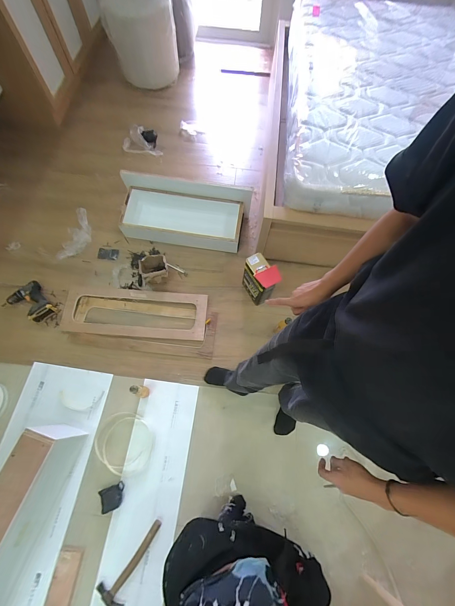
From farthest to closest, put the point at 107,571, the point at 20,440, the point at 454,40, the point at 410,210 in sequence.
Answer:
1. the point at 454,40
2. the point at 107,571
3. the point at 20,440
4. the point at 410,210

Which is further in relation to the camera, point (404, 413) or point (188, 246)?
point (188, 246)

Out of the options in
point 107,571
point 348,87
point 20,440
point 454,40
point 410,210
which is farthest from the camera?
point 454,40

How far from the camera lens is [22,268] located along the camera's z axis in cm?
144.4

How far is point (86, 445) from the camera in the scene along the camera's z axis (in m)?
1.168

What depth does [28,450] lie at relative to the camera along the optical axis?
0.911 meters

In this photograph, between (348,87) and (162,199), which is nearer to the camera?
(348,87)

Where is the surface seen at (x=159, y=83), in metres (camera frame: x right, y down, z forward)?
(-0.543, -1.754, 2.119)

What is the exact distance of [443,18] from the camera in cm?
144.8

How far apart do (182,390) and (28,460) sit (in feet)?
1.969

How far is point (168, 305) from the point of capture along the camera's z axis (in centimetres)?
140.0

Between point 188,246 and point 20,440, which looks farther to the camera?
point 188,246

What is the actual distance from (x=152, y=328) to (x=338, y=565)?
1.270 metres

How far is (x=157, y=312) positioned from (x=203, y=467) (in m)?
0.753

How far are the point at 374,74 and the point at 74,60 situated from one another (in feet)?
6.791

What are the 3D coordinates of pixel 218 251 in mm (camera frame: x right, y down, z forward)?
(-54, -298, 1542)

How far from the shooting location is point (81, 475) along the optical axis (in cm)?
112.9

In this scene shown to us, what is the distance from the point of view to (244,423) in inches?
48.91

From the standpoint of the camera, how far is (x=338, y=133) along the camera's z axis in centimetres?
112.9

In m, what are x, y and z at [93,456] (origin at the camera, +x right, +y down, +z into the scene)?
(-0.570, 0.652, 1.123)

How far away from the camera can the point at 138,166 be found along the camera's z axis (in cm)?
184.6

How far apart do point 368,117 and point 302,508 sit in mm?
1706

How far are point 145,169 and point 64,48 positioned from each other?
39.36 inches
